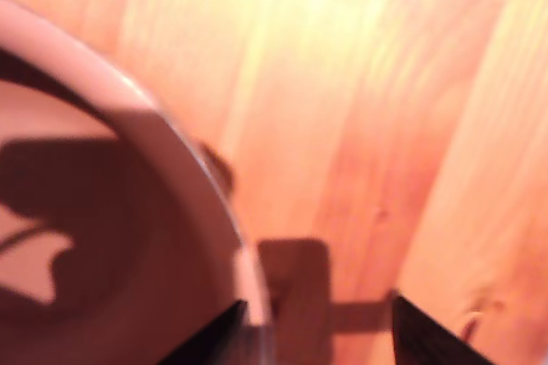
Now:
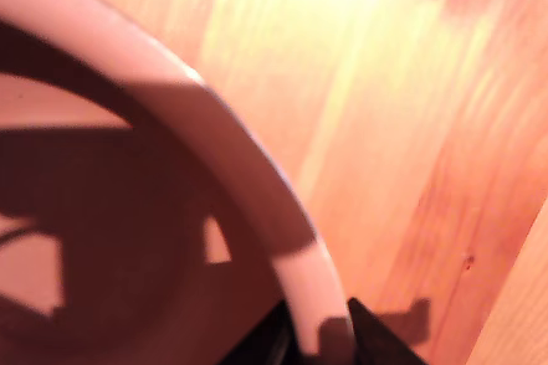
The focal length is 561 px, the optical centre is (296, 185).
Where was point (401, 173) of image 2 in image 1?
[314, 137]
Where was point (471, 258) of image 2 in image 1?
[383, 213]
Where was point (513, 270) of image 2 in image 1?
[423, 222]
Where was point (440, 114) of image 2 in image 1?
[344, 83]
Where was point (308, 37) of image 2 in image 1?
[218, 18]
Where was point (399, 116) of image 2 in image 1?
[307, 85]
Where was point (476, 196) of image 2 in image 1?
[383, 156]
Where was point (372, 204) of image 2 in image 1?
[289, 167]
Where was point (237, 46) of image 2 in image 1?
[154, 28]
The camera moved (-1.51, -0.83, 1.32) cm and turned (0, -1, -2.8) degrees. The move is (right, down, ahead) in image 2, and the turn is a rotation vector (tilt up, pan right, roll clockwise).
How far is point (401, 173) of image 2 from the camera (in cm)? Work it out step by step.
Same point in image 1: (314, 137)
Lens distortion: small
Corrected for the turn = (314, 137) rotated by (0, 1, 2.8) degrees = (326, 138)
Parallax in x = 326 - 401 = -75 px
Pixels from centre = 326 - 296 = 30 px
Depth = (focal length · move right - pixels from centre · move ahead) / parallax = (561 · (-1.51) - 30 · 1.32) / (-75) = (-847.11 - 39.6) / (-75) = -886.71 / (-75) = 11.8 cm
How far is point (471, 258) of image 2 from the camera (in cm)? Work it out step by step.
Same point in image 1: (383, 213)
Lens distortion: small
Corrected for the turn = (383, 213) rotated by (0, 1, 2.8) degrees = (392, 218)
Parallax in x = 392 - 471 = -79 px
Pixels from centre = 392 - 296 = 96 px
Depth = (focal length · move right - pixels from centre · move ahead) / parallax = (561 · (-1.51) - 96 · 1.32) / (-79) = (-847.11 - 126.72) / (-79) = -973.83 / (-79) = 12.3 cm
